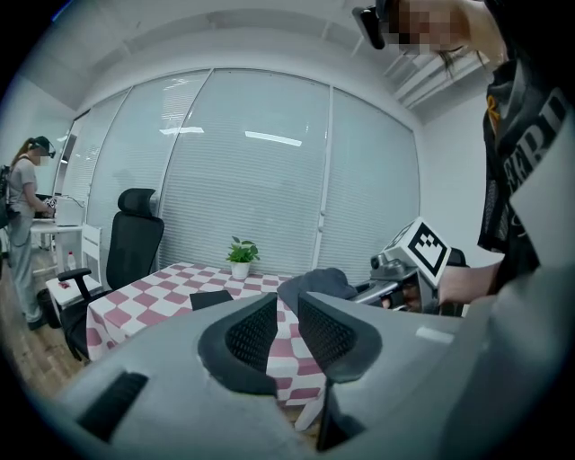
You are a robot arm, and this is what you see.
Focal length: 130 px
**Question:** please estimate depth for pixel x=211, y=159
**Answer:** approximately 76.6 cm

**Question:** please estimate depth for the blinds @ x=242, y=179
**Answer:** approximately 79.9 cm

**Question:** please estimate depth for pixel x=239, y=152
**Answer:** approximately 79.0 cm

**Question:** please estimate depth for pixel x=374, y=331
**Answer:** approximately 4.6 cm

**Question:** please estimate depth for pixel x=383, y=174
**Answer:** approximately 95.2 cm

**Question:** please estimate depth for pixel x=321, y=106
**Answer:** approximately 86.1 cm

